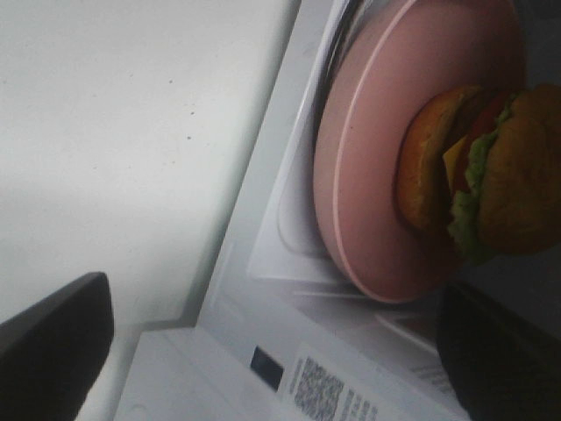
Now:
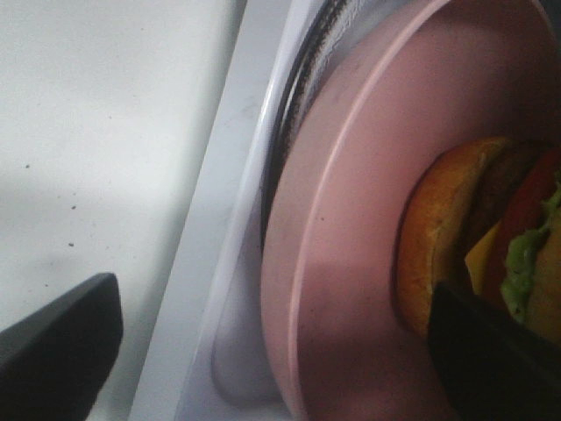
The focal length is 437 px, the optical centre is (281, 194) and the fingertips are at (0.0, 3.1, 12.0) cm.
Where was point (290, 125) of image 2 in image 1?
[333, 61]
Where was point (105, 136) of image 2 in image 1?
[209, 67]
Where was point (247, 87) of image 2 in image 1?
[308, 36]
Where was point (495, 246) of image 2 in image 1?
[463, 148]
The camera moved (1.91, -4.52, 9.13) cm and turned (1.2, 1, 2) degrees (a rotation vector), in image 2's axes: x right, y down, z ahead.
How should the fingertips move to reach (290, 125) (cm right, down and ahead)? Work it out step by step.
Same point in image 1: (333, 61)
Lens distortion: small
Corrected for the turn = (333, 61) rotated by (-1.2, -1, -2) degrees = (321, 70)
Disparity in y = 70 - 125 = -55 px
Pixels from centre = 70 - 194 = -124 px
Depth = (focal length × move down - pixels from centre × move ahead) / disparity = (437 × (-4.52) - (-124) × 9.13) / (-55) = (-1975.24 - (-1132.12)) / (-55) = -843.12 / (-55) = 15.3 cm
Right of the camera = (x - centre x) × depth / focal length = (290 - 281) × 15.3 / 437 = 0.3 cm
Down from the camera = (y - centre y) × depth / focal length = (125 - 194) × 15.3 / 437 = -2.4 cm
From the fingertips = (right, down, depth) - fingertips = (0.3, -2.4, 15.3) - (0.0, 3.1, 12.0) = (0.3, -5.5, 3.3) cm
Would closing now pinch that exact spot? no
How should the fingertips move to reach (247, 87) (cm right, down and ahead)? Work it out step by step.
Same point in image 1: (308, 36)
Lens distortion: small
Corrected for the turn = (308, 36) rotated by (-1.2, -1, -2) degrees = (295, 46)
Disparity in x = 295 - 247 = 48 px
Pixels from centre = 295 - 281 = 14 px
Depth = (focal length × move right - pixels from centre × move ahead) / disparity = (437 × 1.91 - 14 × 9.13) / 48 = (834.67 - 127.82) / 48 = 706.85 / 48 = 14.7 cm
Right of the camera = (x - centre x) × depth / focal length = (247 - 281) × 14.7 / 437 = -1.1 cm
Down from the camera = (y - centre y) × depth / focal length = (87 - 194) × 14.7 / 437 = -3.6 cm
From the fingertips = (right, down, depth) - fingertips = (-1.1, -3.6, 14.7) - (0.0, 3.1, 12.0) = (-1.1, -6.7, 2.7) cm
Would closing now pinch that exact spot? no
